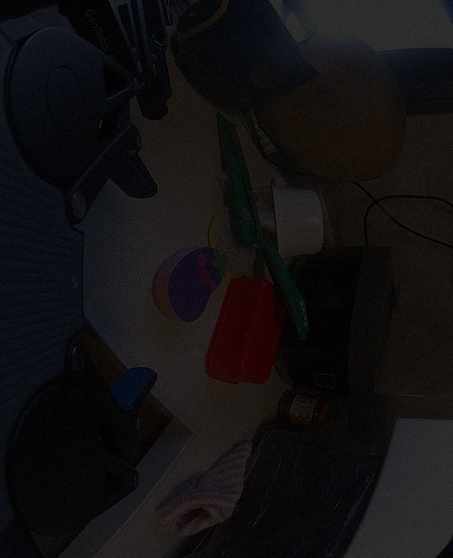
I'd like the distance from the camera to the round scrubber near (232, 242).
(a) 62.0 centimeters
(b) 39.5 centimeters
b
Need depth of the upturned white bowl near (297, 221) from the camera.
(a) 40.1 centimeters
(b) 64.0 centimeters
a
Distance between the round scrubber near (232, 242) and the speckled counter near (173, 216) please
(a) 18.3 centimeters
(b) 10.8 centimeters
b
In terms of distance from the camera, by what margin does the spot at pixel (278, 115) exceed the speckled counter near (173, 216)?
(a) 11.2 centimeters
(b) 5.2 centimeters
a
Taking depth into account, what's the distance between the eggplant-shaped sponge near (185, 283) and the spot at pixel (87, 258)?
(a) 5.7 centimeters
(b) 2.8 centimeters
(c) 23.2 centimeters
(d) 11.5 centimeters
d
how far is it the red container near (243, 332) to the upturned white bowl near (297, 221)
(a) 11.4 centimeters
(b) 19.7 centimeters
b
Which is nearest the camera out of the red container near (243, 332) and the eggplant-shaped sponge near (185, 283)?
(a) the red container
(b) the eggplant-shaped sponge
b
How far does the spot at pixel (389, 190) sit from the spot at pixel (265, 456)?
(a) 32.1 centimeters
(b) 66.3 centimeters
b
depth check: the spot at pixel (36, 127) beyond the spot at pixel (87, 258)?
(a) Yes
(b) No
b
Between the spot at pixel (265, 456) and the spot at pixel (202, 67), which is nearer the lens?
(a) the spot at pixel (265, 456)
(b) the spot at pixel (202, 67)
b
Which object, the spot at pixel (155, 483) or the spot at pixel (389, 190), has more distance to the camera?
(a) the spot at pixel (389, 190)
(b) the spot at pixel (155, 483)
a
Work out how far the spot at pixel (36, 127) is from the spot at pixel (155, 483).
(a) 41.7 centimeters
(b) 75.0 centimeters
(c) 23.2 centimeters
a
